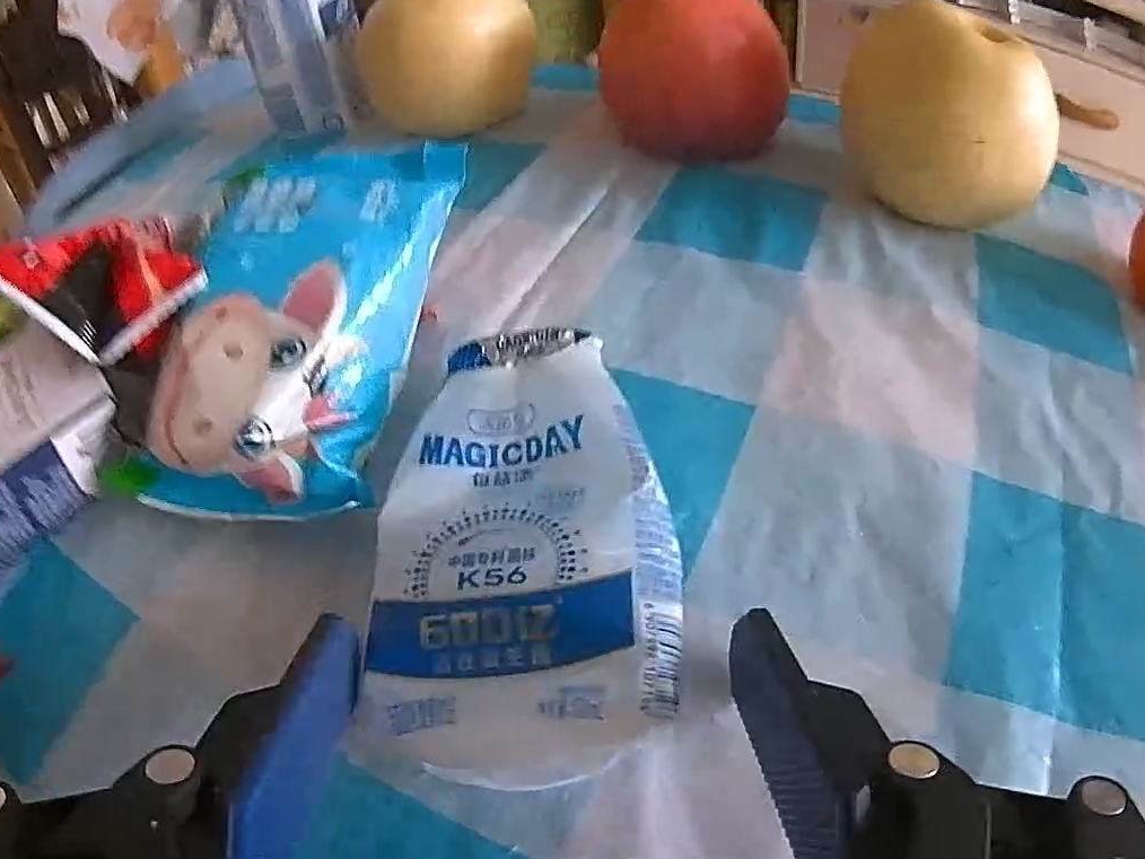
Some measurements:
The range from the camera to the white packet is 4.2in.
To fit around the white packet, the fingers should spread 2.1in.
